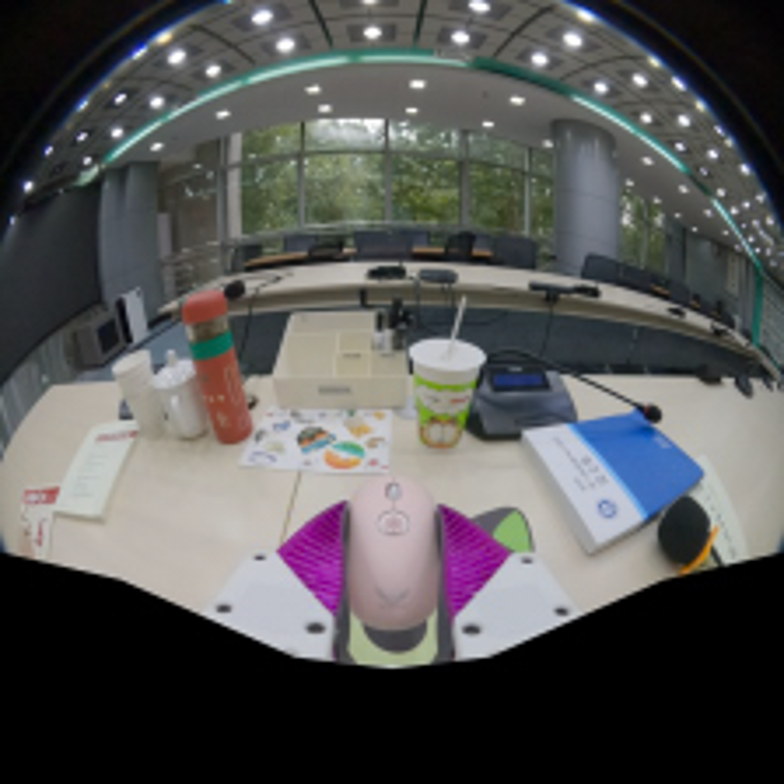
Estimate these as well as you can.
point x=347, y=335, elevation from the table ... 9 centimetres
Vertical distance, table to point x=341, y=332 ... 10 centimetres
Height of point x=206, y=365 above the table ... 13 centimetres
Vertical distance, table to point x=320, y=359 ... 6 centimetres
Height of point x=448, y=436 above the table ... 3 centimetres
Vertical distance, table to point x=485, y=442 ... 0 centimetres
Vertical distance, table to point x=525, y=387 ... 4 centimetres
